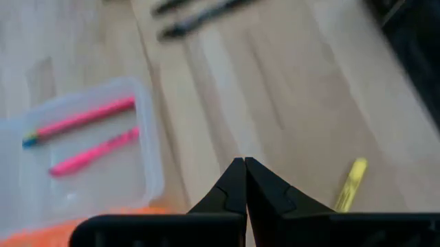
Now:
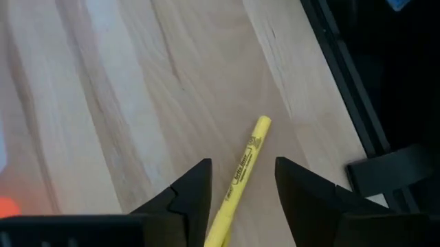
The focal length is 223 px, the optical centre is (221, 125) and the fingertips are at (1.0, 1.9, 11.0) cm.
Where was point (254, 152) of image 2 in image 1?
[352, 191]
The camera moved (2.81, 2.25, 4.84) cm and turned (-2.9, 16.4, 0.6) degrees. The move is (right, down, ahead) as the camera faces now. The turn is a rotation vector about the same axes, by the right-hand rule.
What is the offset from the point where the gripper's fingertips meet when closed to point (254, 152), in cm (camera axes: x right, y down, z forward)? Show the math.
In image 1: (352, 191)
Lens distortion: small, but the shift is too small to rely on once the turn is undone
Depth ≈ 15.1 cm
Right of the camera = (x - centre x) · depth / focal length = (254 - 221) · 15.1 / 223 = 2.2 cm
Down from the camera = (y - centre y) · depth / focal length = (152 - 125) · 15.1 / 223 = 1.8 cm
From the fingertips = (right, down, depth) - fingertips = (2.2, 1.8, 15.1) - (1.0, 1.9, 11.0) = (1.2, -0.1, 4.1) cm
If I closed now, would that point be between the fingertips? no
